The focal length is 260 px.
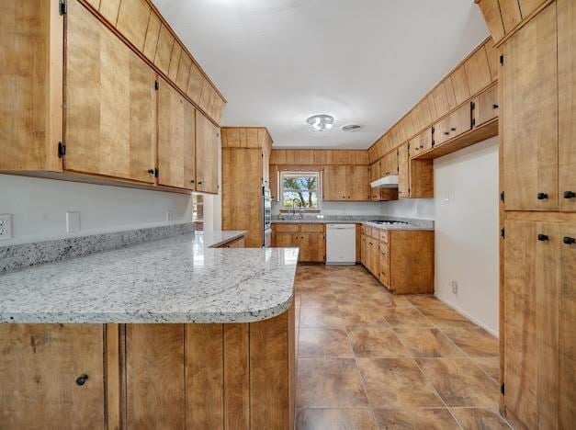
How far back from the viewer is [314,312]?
9.59ft

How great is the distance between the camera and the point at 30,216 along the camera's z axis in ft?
4.07

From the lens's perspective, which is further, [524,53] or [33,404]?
[524,53]

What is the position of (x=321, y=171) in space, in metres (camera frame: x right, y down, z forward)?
(0.73, -0.93, 5.52)

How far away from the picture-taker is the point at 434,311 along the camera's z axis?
9.77ft

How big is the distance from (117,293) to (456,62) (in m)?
2.91

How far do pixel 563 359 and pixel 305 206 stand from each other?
492cm

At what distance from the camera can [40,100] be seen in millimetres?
1012

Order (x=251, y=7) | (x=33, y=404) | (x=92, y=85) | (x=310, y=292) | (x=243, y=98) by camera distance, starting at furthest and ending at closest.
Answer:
(x=310, y=292), (x=243, y=98), (x=251, y=7), (x=92, y=85), (x=33, y=404)

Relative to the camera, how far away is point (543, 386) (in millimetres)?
1201

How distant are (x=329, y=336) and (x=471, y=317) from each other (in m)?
1.58

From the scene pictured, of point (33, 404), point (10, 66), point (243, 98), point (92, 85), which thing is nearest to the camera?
point (33, 404)

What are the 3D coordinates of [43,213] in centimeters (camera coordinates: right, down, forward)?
(-123, -1, 130)

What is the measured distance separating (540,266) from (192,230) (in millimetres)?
2891

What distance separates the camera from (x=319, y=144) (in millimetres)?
5070

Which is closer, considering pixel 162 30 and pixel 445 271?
pixel 162 30

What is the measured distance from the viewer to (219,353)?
80 centimetres

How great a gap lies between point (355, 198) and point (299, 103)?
116 inches

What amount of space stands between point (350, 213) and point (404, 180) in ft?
7.03

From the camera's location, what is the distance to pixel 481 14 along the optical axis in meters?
1.62

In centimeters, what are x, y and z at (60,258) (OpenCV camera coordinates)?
(-118, 23, 134)

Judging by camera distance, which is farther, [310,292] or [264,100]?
[310,292]

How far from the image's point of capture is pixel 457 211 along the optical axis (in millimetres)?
2943
